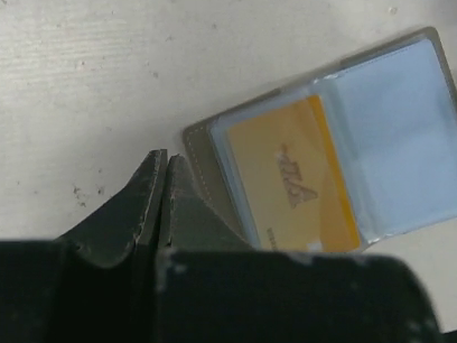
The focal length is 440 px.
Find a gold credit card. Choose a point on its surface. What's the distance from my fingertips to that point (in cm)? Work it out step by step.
Where the fingertips would meet: at (167, 164), depth ≈ 14.9 cm
Gold credit card: at (282, 147), depth ≈ 22.8 cm
Ahead = object depth − fingertip depth = 22.8 − 14.9 = 7.9 cm
Right of the fingertips ≈ 5.7 cm
Down from the fingertips ≈ 0.0 cm
Straight-line distance = √(ahead² + right² + down²) = √(7.9² + 5.7² + 0.0²) = 9.7 cm
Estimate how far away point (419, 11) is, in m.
0.251
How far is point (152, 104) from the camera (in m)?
0.225
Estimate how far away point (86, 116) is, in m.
0.220
